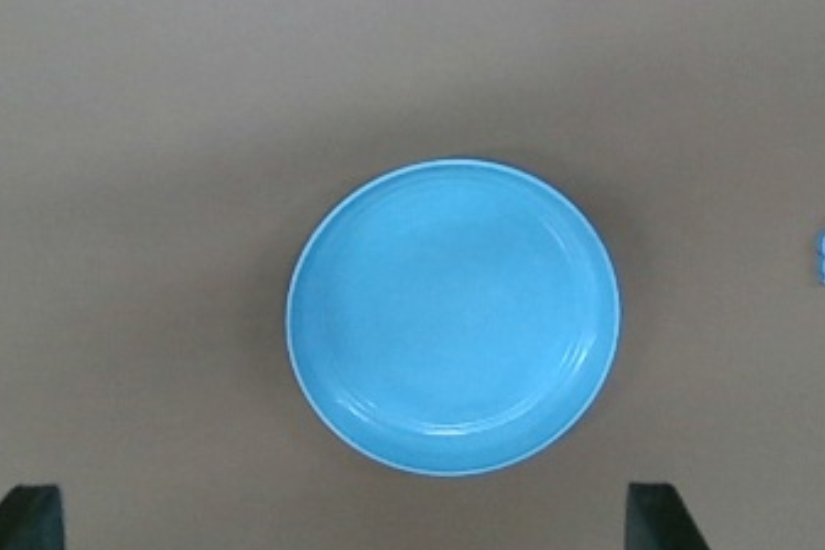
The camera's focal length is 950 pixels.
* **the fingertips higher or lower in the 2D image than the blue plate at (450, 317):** lower
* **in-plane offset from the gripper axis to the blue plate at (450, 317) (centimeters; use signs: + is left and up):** [-4, -8]
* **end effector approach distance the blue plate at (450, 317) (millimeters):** 411
